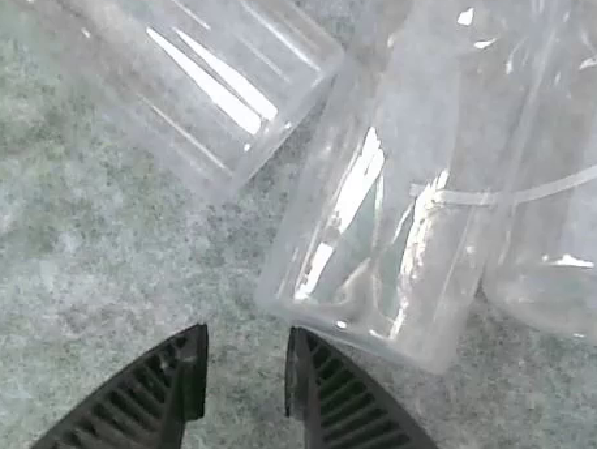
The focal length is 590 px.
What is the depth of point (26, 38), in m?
0.139
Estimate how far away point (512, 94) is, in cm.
15.2
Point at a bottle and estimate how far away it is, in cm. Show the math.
Location: (376, 264)
Edges: (328, 101), (514, 162)
Size in pixels = sqrt((514 - 328)**2 + (162 - 101)**2) = 196 px
Actual size ~ 5.0 cm
Depth = focal length * actual size / size in pixels = 590 * 5.0 / 196 = 15.1 cm
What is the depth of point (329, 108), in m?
0.147
